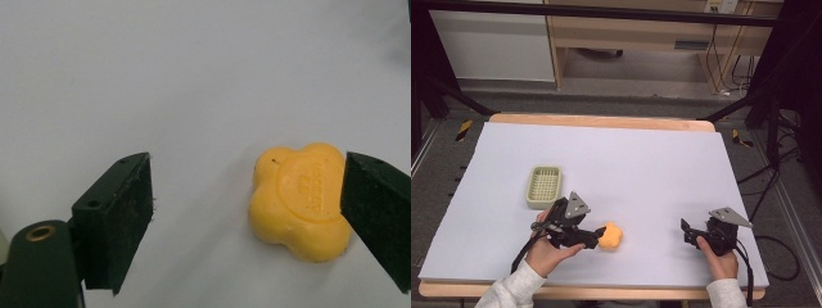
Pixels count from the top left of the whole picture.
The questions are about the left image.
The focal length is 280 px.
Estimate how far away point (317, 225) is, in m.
0.134
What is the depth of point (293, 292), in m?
0.149
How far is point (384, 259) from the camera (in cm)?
7.8
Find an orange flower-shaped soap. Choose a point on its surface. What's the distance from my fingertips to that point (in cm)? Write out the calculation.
Where the fingertips would meet: pixel (240, 172), depth ~ 11.4 cm
Orange flower-shaped soap: pixel (301, 200), depth ~ 14.0 cm
Ahead = object depth - fingertip depth = 14.0 - 11.4 = 2.6 cm
Right of the fingertips ~ 3.3 cm
Down from the fingertips ~ 1.6 cm
Total distance = sqrt(ahead**2 + right**2 + down**2) = sqrt(2.6**2 + 3.3**2 + 1.6**2) = 4.5 cm
